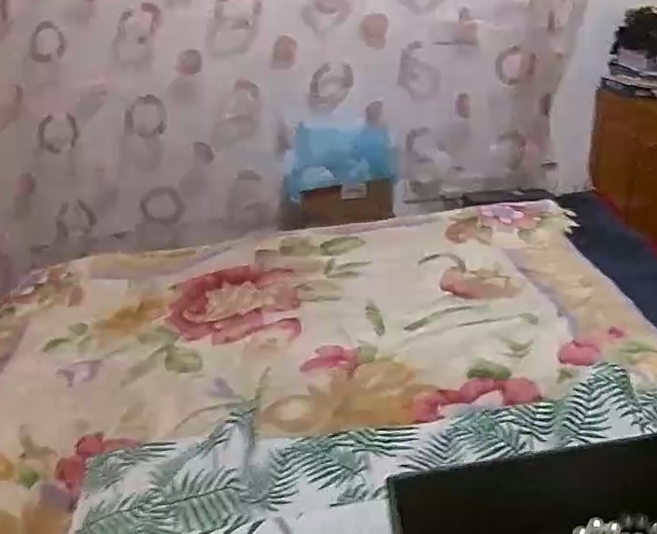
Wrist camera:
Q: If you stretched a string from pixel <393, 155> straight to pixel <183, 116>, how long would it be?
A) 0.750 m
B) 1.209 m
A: A) 0.750 m
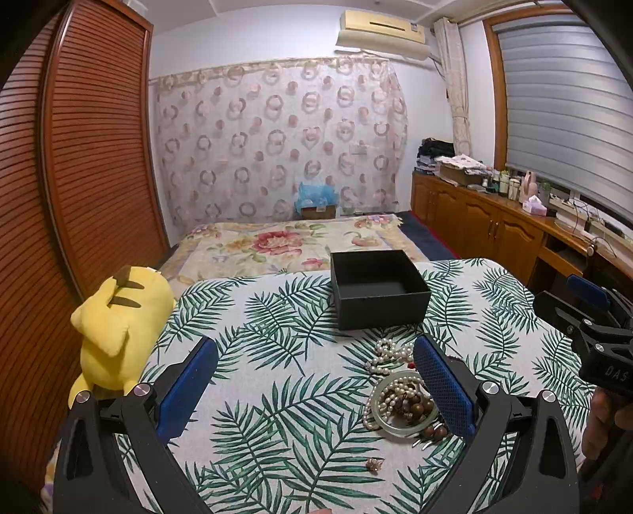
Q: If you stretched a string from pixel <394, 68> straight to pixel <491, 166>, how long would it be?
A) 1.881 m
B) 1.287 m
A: B) 1.287 m
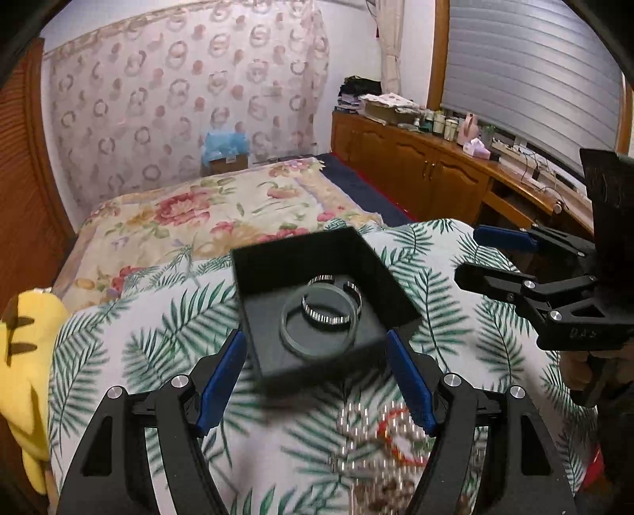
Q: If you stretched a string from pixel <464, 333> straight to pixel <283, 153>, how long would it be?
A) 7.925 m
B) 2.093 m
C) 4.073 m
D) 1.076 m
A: B) 2.093 m
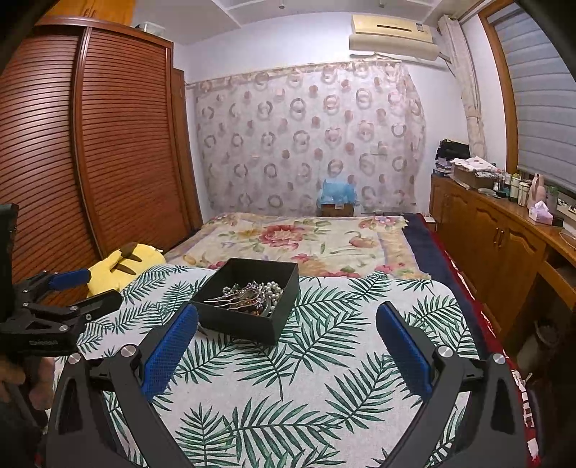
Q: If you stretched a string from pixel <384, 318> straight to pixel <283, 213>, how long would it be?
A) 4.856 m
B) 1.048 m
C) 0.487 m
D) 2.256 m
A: D) 2.256 m
